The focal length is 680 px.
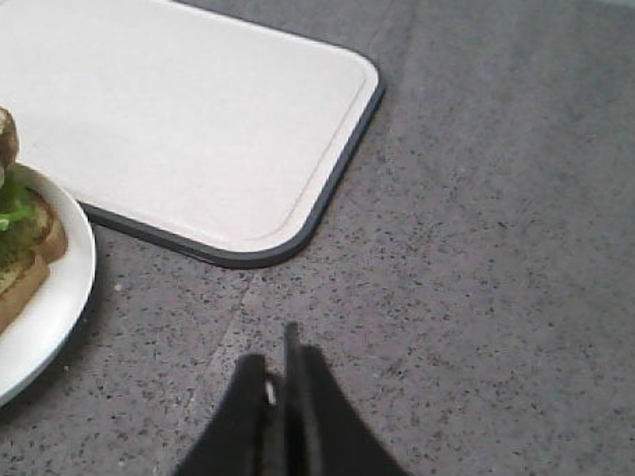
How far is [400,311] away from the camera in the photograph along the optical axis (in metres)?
0.36

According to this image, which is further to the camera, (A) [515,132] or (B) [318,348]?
(A) [515,132]

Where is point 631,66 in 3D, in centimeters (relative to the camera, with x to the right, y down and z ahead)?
(25.7, -14.2, 58.3)

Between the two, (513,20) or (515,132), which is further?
(513,20)

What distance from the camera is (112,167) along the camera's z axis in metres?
0.40

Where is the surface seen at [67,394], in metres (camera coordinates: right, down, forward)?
(-0.111, 0.070, 0.301)

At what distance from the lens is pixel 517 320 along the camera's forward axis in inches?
14.53

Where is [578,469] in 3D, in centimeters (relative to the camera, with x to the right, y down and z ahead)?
(11.3, 10.1, 31.3)

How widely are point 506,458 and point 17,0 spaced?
47.9 cm

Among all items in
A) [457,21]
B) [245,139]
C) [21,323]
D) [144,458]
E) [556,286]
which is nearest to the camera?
[144,458]

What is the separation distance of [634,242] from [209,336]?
261 millimetres

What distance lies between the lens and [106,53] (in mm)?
493

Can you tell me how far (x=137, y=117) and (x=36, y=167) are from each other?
0.08 metres

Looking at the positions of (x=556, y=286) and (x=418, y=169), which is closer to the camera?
(x=556, y=286)

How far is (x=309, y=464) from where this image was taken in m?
0.08

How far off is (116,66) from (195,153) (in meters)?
0.12

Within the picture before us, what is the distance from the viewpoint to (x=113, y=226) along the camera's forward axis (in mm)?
374

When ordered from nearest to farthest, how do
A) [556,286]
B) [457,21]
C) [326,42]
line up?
[556,286] < [326,42] < [457,21]

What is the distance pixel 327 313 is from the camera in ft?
1.16

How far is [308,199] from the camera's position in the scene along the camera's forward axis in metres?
0.40

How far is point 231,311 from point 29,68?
252 mm

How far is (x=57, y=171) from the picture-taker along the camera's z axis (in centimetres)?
39.5

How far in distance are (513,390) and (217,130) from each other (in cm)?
23.7
